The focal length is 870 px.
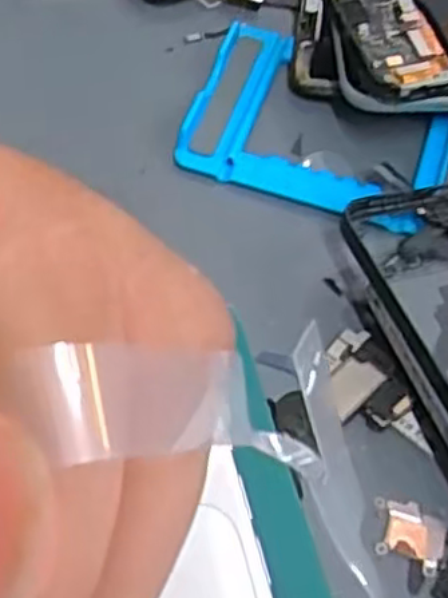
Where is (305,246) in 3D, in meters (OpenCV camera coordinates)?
(0.024, -0.016, 0.268)

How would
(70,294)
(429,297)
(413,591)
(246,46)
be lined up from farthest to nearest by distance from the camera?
1. (246,46)
2. (429,297)
3. (413,591)
4. (70,294)

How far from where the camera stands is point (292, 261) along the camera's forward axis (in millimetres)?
265

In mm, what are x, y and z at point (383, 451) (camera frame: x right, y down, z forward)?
(41, 39, 234)

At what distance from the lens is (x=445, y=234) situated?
0.26 metres

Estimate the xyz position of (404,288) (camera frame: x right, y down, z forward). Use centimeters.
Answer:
(5.0, -0.3, 24.9)

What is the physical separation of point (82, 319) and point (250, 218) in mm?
197

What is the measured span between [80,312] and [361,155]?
0.721 ft

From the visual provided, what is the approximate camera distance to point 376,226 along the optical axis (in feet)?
0.88

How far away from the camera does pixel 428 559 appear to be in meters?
0.22

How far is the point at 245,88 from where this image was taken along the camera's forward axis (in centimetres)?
29.5

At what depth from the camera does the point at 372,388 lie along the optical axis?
0.24 meters

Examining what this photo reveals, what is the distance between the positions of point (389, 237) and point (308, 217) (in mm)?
25

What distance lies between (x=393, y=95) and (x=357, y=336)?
0.07 meters

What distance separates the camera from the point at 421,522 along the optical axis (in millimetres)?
226

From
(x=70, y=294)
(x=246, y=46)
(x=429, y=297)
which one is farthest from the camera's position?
(x=246, y=46)

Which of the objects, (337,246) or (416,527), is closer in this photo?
(416,527)

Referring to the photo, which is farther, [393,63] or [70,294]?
[393,63]

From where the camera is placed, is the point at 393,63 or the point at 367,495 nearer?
the point at 367,495

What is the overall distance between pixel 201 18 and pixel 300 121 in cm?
5.9

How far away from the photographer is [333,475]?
0.23 m

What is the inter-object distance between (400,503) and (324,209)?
9.3 cm

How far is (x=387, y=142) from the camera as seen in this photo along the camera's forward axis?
288mm
